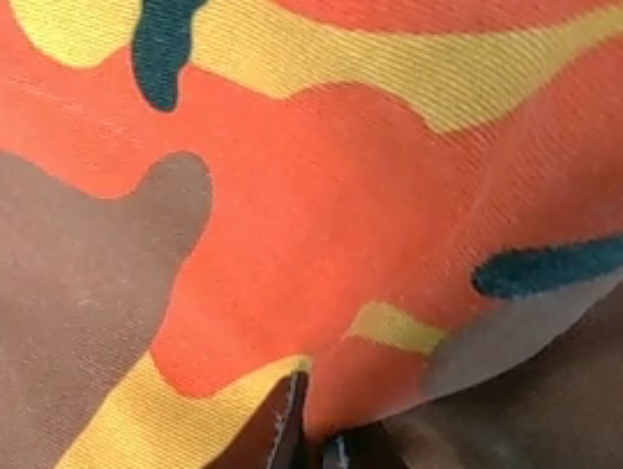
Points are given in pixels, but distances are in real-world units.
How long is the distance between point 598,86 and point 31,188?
10.8 cm

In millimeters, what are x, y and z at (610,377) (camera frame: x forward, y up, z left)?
(124, -20, -42)

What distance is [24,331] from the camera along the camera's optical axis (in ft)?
0.60

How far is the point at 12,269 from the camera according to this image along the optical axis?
0.18 metres

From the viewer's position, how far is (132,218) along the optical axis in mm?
160

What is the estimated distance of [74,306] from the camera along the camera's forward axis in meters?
0.18

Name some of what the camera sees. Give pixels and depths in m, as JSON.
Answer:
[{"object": "trousers", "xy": [312, 79], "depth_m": 0.124}]

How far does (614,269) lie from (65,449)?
4.67 inches

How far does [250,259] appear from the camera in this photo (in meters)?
0.15

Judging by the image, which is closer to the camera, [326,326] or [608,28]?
[608,28]

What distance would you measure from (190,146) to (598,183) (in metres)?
0.07

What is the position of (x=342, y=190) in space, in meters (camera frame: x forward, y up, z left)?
(0.130, 0.006, -0.005)

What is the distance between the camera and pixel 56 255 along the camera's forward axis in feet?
0.57

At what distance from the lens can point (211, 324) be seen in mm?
161

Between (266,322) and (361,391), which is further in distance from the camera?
(266,322)

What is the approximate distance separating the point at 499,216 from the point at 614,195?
1.4 cm

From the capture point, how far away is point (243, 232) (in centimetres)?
14.7

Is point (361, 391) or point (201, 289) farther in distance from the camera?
point (201, 289)
